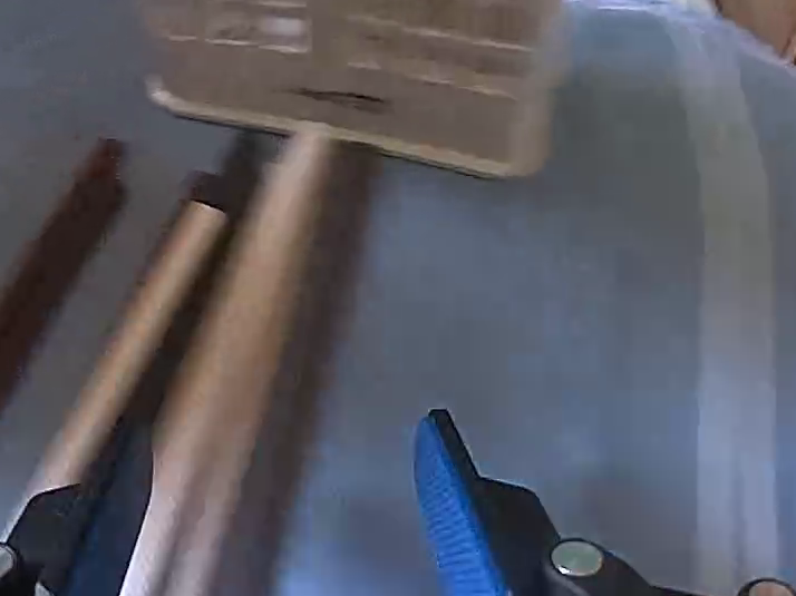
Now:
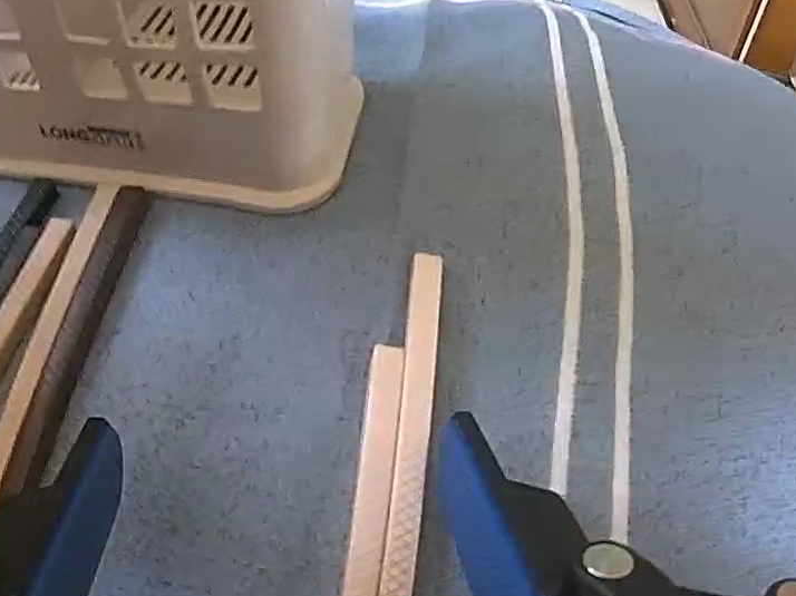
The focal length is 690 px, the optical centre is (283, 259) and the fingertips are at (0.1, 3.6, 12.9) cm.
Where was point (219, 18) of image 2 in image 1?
[499, 22]
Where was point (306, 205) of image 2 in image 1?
[517, 174]
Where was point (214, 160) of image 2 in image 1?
[449, 130]
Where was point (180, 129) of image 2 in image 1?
[427, 102]
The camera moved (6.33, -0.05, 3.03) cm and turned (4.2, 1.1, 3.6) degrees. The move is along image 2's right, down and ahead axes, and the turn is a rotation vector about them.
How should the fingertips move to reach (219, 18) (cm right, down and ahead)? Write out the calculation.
Match in image 1: (499, 22)
Lens distortion: too large to triangulate
Estimated depth ~ 14.4 cm
Right of the camera ~ -1.4 cm
Down from the camera ~ -5.3 cm
From the fingertips = (right, down, depth) - fingertips = (-1.4, -5.3, 14.4) - (0.1, 3.6, 12.9) = (-1.5, -8.9, 1.5) cm
Between the fingers? no
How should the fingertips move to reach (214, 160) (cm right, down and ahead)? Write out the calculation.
Match in image 1: (449, 130)
Lens distortion: small
Without the rotation = (449, 130) rotated by (-4.2, -1.1, -3.6) degrees = (427, 173)
Disparity in x = 427 - 214 = 213 px
Pixels from centre = 427 - 283 = 144 px
Depth = (focal length * move right - pixels from centre * move ahead) / disparity = (690 * 6.33 - 144 * 3.03) / 213 = (4367.7 - 436.32) / 213 = 3931.38 / 213 = 18.5 cm
Right of the camera = (x - centre x) * depth / focal length = (214 - 283) * 18.5 / 690 = -1.9 cm
Down from the camera = (y - centre y) * depth / focal length = (160 - 259) * 18.5 / 690 = -2.7 cm
From the fingertips = (right, down, depth) - fingertips = (-1.9, -2.7, 18.5) - (0.1, 3.6, 12.9) = (-2.0, -6.3, 5.6) cm
Between the fingers? no
